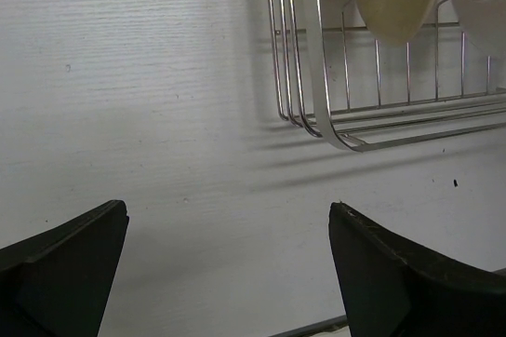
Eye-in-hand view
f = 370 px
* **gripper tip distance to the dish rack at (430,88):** 28 centimetres
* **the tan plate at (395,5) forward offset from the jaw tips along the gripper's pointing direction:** 14 centimetres
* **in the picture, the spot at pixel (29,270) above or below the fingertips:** Below
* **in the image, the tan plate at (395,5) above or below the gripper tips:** Above
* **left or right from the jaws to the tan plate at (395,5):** Right
